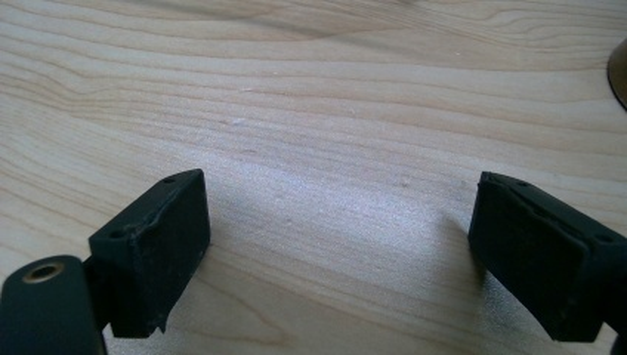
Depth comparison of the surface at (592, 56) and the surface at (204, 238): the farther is the surface at (592, 56).
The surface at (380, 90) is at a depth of 12.8 cm.
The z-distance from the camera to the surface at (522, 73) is 13.3 cm.
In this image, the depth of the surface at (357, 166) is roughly 11.3 cm.
